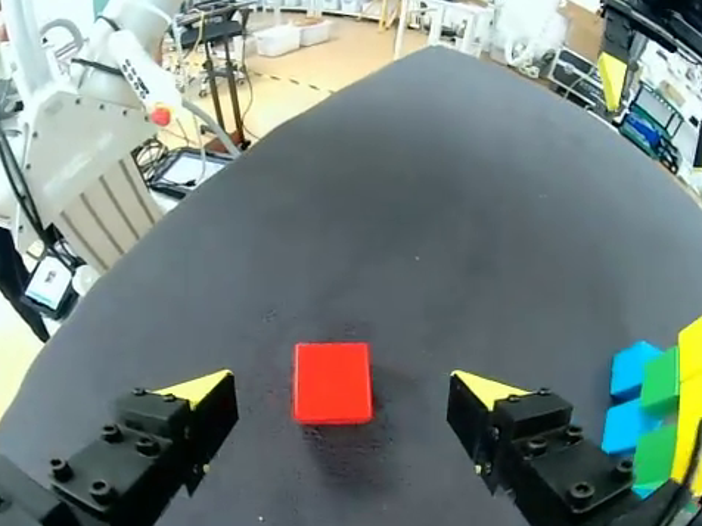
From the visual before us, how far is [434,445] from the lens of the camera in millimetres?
122

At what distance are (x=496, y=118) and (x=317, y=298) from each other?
29.0cm

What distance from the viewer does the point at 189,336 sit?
14.4 centimetres

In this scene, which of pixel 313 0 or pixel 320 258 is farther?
pixel 313 0

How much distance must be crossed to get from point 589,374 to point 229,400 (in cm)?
19.4

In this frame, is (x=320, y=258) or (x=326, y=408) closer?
(x=326, y=408)

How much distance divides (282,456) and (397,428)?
53mm

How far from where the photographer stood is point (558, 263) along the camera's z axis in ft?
0.613

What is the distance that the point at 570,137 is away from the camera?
1.004 feet

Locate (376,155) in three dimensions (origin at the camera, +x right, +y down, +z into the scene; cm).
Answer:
(2.0, -8.5, 23.5)

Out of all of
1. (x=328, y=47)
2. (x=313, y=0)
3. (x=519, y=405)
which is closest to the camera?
(x=519, y=405)

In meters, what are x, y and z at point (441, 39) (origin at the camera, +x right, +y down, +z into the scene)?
(0.830, -2.080, 2.249)

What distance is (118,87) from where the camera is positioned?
0.279 m

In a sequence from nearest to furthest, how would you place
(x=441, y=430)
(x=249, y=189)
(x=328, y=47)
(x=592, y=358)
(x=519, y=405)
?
1. (x=519, y=405)
2. (x=441, y=430)
3. (x=592, y=358)
4. (x=249, y=189)
5. (x=328, y=47)

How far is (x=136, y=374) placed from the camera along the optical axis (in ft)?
0.420

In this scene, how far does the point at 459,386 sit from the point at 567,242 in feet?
0.581

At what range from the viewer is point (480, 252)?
187mm

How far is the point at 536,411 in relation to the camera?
0.207ft

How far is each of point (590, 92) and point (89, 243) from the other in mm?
3910

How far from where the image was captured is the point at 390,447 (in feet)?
0.398

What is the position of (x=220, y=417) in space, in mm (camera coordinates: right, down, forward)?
(-44, 51, 88)

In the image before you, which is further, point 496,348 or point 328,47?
point 328,47

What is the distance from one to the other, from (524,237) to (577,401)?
11.8 cm
